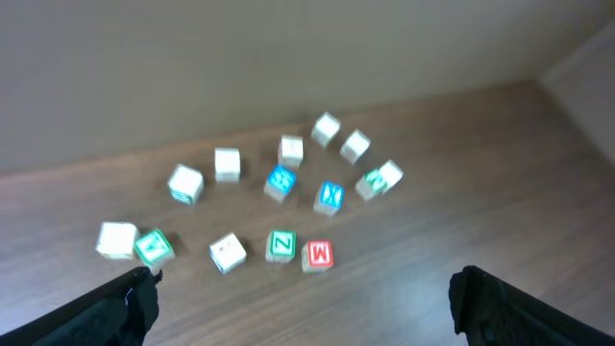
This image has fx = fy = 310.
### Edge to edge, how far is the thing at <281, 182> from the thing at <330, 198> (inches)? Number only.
1.4

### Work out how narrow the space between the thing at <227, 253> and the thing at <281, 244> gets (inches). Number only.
1.0

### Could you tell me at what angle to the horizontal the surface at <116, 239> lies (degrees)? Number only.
3

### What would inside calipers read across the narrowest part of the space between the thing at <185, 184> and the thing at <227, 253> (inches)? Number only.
2.4

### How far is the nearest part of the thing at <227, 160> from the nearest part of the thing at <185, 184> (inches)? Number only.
0.7

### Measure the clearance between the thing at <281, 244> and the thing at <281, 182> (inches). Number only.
1.9

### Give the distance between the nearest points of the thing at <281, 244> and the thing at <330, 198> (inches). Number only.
2.2

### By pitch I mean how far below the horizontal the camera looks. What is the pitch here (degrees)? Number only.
57

